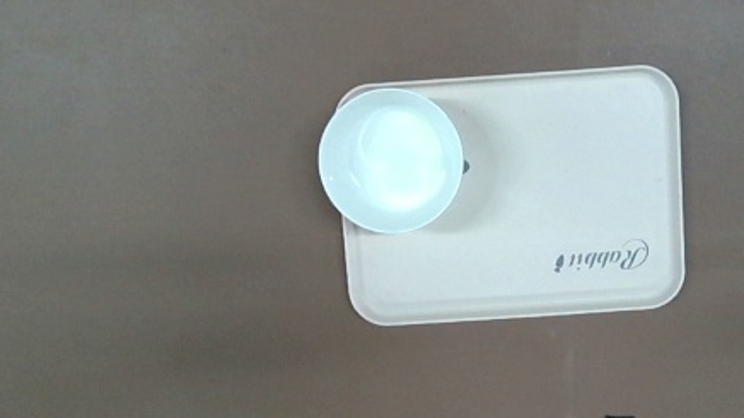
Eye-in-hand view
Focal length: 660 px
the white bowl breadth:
5 inches
